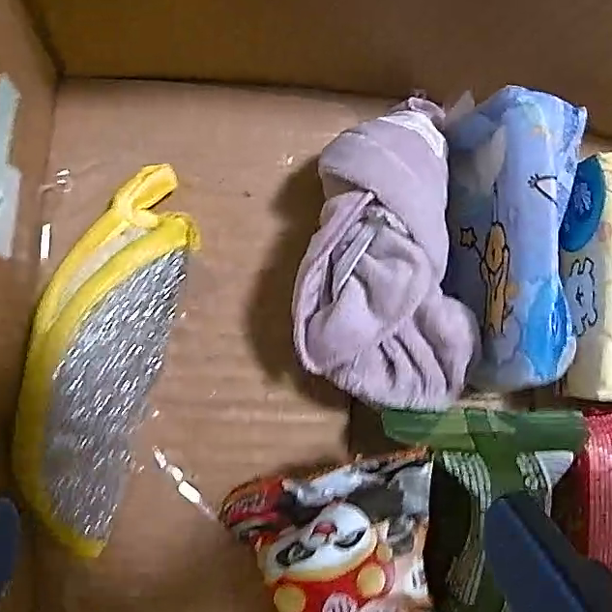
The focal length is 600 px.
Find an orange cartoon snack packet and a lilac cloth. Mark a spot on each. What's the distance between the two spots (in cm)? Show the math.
Orange cartoon snack packet: at (338, 539), depth ≈ 17.6 cm
Lilac cloth: at (376, 325), depth ≈ 18.9 cm
Difference across the image ≈ 6.8 cm
Depth difference = 18.9 − 17.6 = 1.3 cm
Straight-line distance = √(difference across the image² + depth difference²) = √(6.8² + 1.3²) = 6.9 cm
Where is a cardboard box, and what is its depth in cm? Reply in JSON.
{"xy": [204, 28], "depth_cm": 19.3}
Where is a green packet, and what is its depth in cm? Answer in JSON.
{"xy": [488, 451], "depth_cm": 18.0}
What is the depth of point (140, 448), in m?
0.221
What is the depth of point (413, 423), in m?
0.187
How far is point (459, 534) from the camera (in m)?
0.176
